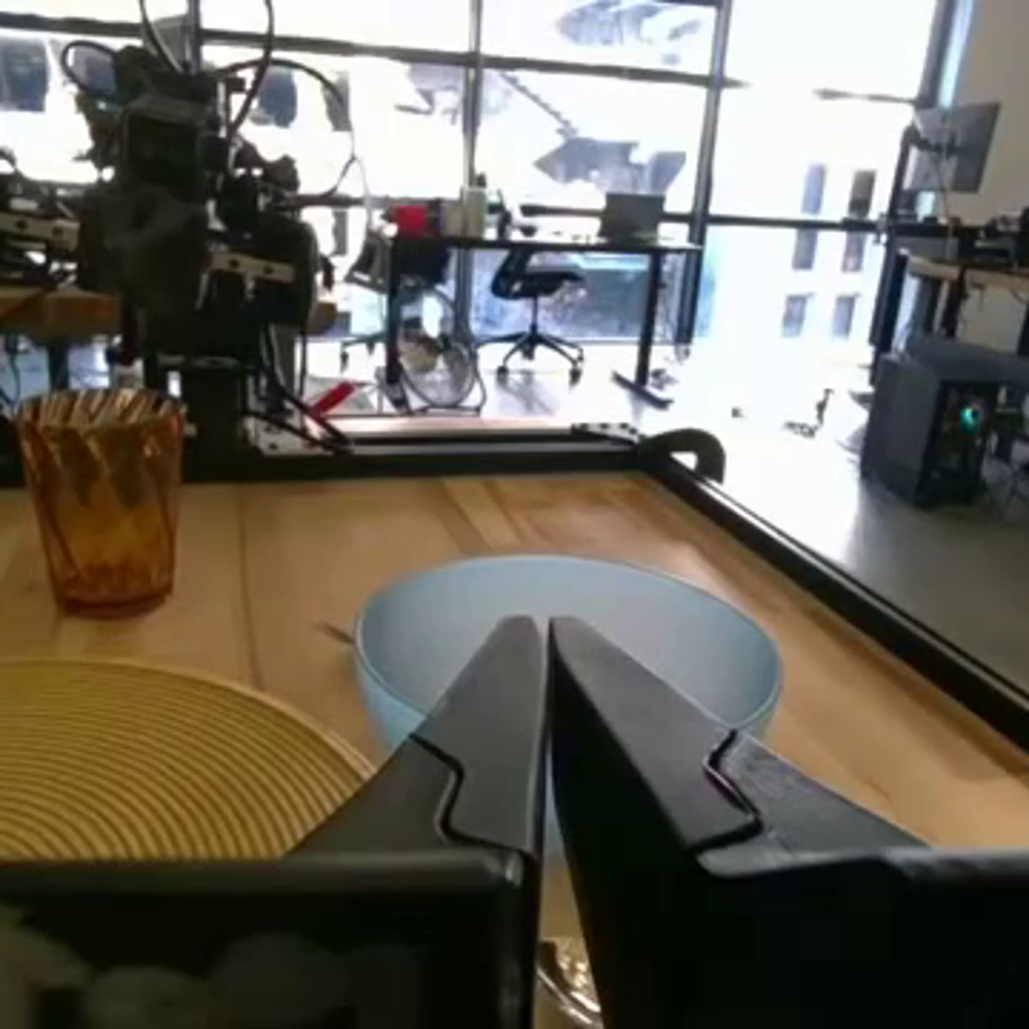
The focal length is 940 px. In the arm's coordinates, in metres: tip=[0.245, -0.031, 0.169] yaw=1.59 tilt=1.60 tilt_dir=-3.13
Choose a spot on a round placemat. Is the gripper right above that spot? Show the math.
Round placemat: at (52, 758)
Spot straight below the gripper: below the image
Gap right in the image ≈ -0.180 m
Gap up in the image ≈ 0.238 m
Image right, in the arm's axes = (cos(yaw), sin(yaw)) = (cos(1.59), sin(1.59)) = (-0.019, 1.000)
Image up, in the arm's axes = (-sin(yaw), cos(yaw)) = (-1.000, -0.019)
Move = gap right × image right + gap up × image up = -0.180 × (-0.019, 1.000) + 0.238 × (-1.000, -0.019) = (-0.235, -0.185) m
Target = tip + move = (0.245, -0.031) + (-0.235, -0.185) = (0.010, -0.216) m
Distance to move = √((-0.235)² + (-0.185)²) = 0.299 m
Lined up (within 0.02 m)? 0.299 ≥ 0.02, so no
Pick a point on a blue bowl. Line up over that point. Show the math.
Blue bowl: at (687, 633)
Spot straight below the gripper: below the image
Gap right in the image ≈ 0.091 m
Gap up in the image ≈ 0.286 m
Image right, in the arm's axes = (cos(yaw), sin(yaw)) = (cos(1.59), sin(1.59)) = (-0.019, 1.000)
Image up, in the arm's axes = (-sin(yaw), cos(yaw)) = (-1.000, -0.019)
Move = gap right × image right + gap up × image up = 0.091 × (-0.019, 1.000) + 0.286 × (-1.000, -0.019) = (-0.288, 0.086) m
Target = tip + move = (0.245, -0.031) + (-0.288, 0.086) = (-0.043, 0.055) m
Distance to move = √((-0.288)² + 0.086²) = 0.301 m
Lined up before moving (within 0.02 m)? 0.301 ≥ 0.02, so no
